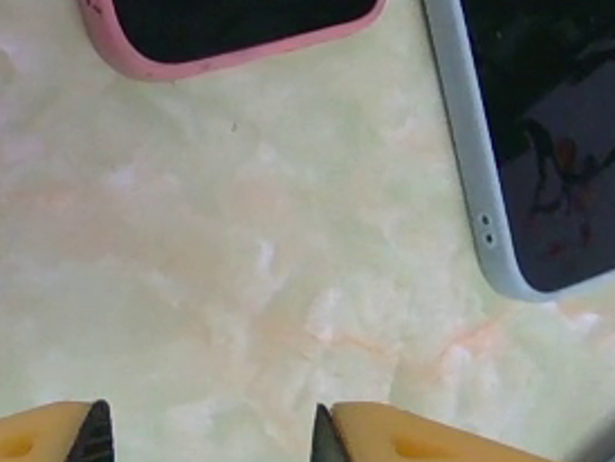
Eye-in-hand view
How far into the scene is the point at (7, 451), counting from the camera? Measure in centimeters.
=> 7.8 centimeters
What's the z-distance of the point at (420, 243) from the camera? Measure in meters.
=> 0.217 meters
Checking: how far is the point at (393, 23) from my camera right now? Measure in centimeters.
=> 21.8 centimeters
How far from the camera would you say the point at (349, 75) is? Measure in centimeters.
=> 20.8 centimeters
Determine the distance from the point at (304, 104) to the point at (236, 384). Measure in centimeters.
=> 6.3 centimeters
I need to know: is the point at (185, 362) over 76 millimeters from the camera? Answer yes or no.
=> yes
